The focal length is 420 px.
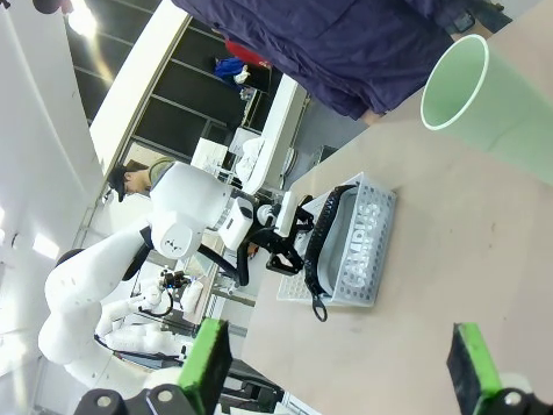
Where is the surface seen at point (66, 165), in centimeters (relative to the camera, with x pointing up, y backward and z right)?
(44.0, -416.0, -228.2)

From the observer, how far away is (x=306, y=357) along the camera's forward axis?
0.799m

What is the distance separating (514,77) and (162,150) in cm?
624.8

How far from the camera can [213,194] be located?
0.734m

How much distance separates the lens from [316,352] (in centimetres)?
76.2

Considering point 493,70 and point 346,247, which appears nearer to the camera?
point 493,70

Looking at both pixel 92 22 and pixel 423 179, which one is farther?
pixel 92 22

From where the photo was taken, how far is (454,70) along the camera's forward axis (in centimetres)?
33.2

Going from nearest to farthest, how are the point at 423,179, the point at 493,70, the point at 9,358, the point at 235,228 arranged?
the point at 493,70, the point at 423,179, the point at 235,228, the point at 9,358

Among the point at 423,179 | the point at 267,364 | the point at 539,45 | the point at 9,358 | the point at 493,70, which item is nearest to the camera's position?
the point at 493,70

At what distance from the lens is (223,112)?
6188 mm

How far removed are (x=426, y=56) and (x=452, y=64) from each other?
436mm

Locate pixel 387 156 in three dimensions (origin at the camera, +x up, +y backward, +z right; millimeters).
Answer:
(96, -761, 207)

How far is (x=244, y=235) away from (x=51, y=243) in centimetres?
451.6

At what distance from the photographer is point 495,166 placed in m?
0.453

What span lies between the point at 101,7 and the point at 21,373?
5063 millimetres

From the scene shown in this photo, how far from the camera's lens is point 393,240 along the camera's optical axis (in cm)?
63.7

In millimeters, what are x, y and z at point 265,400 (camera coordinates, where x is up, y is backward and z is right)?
(-1290, -2614, -93)

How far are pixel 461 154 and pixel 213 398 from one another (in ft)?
1.651

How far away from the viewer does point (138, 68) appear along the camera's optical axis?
5887 millimetres

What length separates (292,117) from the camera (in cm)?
219.8

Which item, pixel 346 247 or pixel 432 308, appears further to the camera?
pixel 346 247

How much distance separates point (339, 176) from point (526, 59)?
0.578 meters
